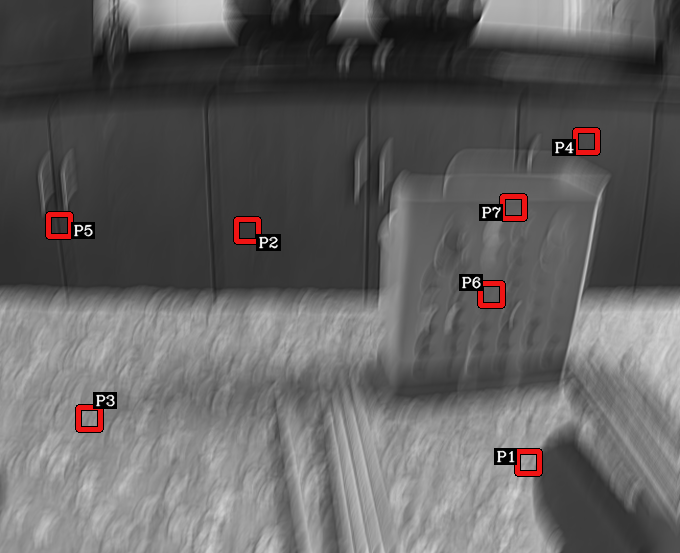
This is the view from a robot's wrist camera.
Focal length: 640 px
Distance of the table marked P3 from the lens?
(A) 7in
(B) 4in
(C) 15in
C
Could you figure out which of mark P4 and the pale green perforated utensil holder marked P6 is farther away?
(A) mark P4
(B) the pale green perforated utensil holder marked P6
A
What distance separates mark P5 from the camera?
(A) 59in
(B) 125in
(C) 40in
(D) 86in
A
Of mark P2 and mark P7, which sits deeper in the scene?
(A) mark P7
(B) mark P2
B
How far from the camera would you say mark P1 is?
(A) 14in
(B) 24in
A
